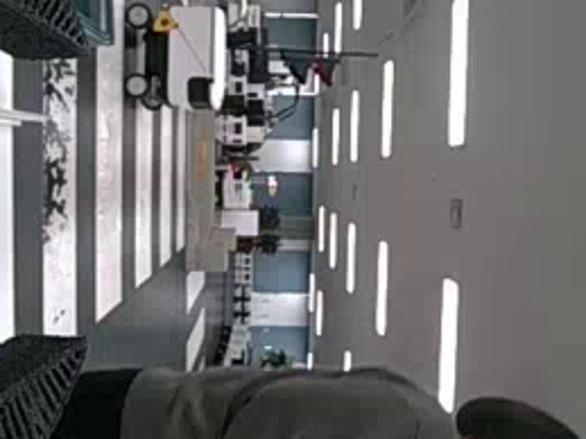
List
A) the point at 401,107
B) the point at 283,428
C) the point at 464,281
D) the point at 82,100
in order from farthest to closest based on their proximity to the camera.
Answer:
1. the point at 401,107
2. the point at 464,281
3. the point at 82,100
4. the point at 283,428

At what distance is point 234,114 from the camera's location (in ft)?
30.18

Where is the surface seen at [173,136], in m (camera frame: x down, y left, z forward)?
(-0.939, 1.357, 5.463)

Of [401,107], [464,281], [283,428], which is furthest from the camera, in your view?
[401,107]

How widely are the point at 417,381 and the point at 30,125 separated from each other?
4.44 metres

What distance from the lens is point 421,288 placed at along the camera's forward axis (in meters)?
5.15

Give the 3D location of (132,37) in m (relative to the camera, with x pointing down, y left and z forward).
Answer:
(-1.426, 1.254, 3.706)

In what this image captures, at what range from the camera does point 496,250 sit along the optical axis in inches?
138.51

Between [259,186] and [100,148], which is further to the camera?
[259,186]

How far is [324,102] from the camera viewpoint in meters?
10.63

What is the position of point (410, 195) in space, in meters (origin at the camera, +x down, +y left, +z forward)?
(-0.275, -1.324, 5.610)

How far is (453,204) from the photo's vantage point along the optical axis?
169.23 inches

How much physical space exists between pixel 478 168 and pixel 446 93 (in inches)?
39.42

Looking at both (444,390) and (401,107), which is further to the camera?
(401,107)

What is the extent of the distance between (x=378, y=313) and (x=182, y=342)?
268.8cm

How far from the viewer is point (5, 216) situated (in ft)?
1.94

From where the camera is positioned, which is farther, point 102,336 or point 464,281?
point 464,281

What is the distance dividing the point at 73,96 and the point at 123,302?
1713 mm

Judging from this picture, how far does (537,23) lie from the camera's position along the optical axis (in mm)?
3010

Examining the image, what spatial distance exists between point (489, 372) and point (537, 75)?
2.06m

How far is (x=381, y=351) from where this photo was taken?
268.93 inches

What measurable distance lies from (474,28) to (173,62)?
239.1 cm

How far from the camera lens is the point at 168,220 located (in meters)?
5.31
